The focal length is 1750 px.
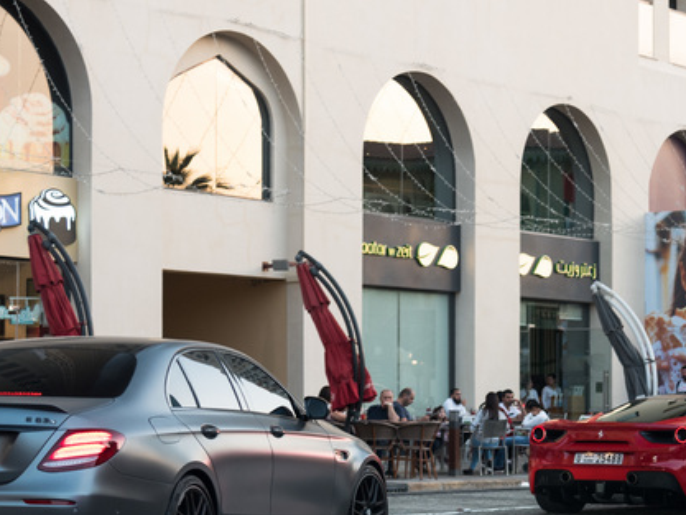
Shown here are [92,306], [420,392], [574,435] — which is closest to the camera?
[574,435]

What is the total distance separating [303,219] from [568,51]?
30.3 ft

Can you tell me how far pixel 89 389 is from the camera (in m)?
9.28

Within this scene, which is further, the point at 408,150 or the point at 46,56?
the point at 408,150

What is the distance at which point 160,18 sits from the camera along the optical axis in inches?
1122

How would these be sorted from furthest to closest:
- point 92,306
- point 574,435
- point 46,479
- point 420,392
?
point 420,392
point 92,306
point 574,435
point 46,479

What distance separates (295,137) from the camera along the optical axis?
102ft

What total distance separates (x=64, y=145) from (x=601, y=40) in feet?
48.9

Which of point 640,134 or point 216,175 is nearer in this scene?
point 216,175

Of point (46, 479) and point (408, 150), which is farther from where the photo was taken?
point (408, 150)

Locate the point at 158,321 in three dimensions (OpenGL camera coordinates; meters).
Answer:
(-2.97, -1.03, -28.20)

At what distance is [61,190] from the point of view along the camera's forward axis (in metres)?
27.2

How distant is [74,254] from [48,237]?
9.36 feet

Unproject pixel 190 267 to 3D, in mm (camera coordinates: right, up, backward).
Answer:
(-2559, -165, -29269)

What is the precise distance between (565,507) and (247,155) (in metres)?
14.7

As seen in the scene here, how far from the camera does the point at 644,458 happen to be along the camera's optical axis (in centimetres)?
1596

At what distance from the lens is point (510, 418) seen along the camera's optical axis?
30017mm

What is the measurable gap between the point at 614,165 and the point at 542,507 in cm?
2206

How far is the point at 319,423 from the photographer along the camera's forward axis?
11358mm

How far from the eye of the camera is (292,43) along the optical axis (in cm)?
3083

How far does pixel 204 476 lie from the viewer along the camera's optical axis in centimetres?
956

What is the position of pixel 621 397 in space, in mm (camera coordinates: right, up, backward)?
(6095, -3066, -38273)

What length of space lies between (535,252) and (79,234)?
12462 millimetres
